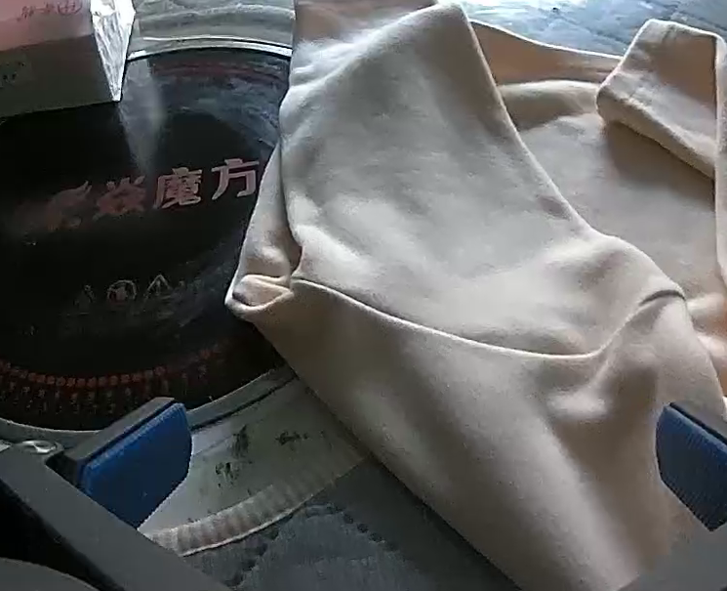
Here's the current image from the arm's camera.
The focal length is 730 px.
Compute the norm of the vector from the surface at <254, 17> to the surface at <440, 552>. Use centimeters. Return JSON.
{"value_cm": 30.5}

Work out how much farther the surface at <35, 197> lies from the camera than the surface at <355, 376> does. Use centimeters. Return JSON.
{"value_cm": 8.7}

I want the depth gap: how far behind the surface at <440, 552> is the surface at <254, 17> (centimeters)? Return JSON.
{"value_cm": 18.9}

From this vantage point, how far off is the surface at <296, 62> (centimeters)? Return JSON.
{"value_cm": 34.0}

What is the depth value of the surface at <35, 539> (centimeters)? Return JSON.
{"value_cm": 8.0}

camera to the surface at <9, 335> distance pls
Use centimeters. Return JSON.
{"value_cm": 25.4}

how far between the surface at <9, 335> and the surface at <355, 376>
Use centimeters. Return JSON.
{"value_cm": 13.9}

